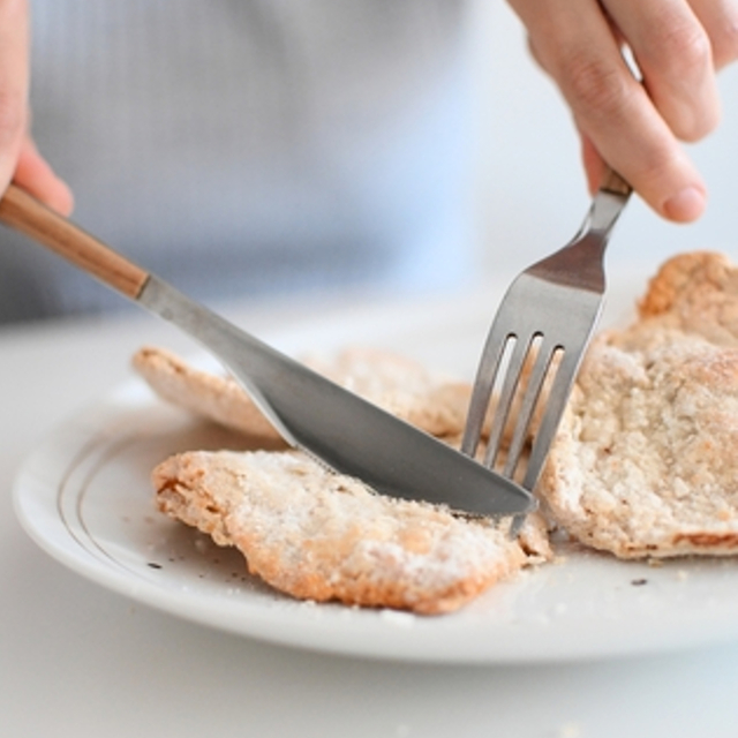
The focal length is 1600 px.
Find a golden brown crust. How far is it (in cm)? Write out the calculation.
Pixel: (333, 532)
Edges: (153, 480), (537, 559)
Apparent size = √((537 - 153)² + (559 - 480)²) = 392 px
Real size ≈ 9.9 cm
Depth = focal length × real size / apparent size = 1600 × 9.9 / 392 = 40.4 cm
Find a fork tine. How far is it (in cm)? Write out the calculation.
Pixel: (551, 415)
Edges: (527, 488), (574, 349)
Apparent size = √((574 - 527)² + (488 - 349)²) = 147 px
Real size ≈ 4.0 cm
Depth = focal length × real size / apparent size = 1600 × 4.0 / 147 = 43.5 cm
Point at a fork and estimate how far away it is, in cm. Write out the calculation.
Pixel: (542, 343)
Edges: (491, 467), (611, 170)
Apparent size = √((611 - 491)² + (467 - 170)²) = 320 px
Real size ≈ 9.1 cm
Depth = focal length × real size / apparent size = 1600 × 9.1 / 320 = 45.5 cm
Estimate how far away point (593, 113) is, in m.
0.506
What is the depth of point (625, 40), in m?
0.504
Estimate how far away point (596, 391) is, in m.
0.463
